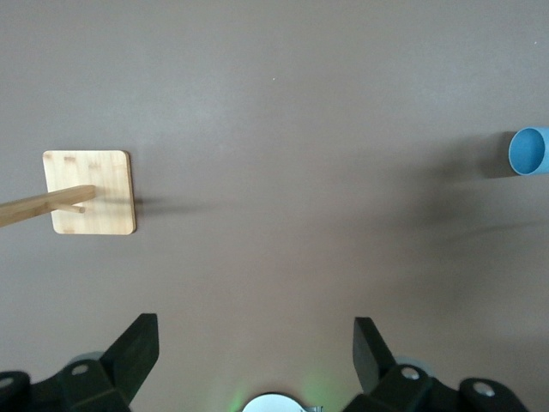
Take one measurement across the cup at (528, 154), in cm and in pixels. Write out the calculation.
Actual span ≈ 7.8 cm
Endpoints: (528, 127), (528, 174)
Span in pixels = 174 - 127 = 47 px
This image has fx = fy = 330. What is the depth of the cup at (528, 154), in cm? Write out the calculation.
Distance = focal length * actual span / span in pixels = 330 * 7.8 / 47 = 54.8 cm
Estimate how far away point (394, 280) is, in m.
0.641
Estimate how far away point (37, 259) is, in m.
0.665
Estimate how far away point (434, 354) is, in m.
0.671
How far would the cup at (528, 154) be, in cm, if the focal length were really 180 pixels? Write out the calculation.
Distance = focal length * actual span / span in pixels = 180 * 7.8 / 47 = 29.9 cm
